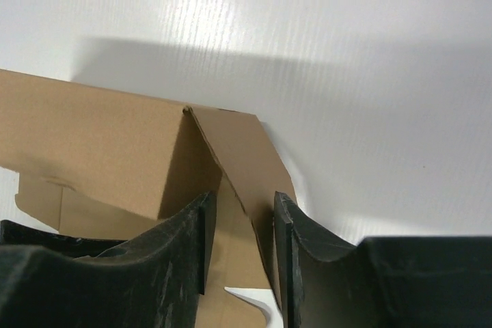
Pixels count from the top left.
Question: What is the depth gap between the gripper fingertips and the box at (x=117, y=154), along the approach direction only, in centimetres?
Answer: 1.3 cm.

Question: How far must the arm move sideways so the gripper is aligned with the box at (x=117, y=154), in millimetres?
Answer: Left by 61 mm.

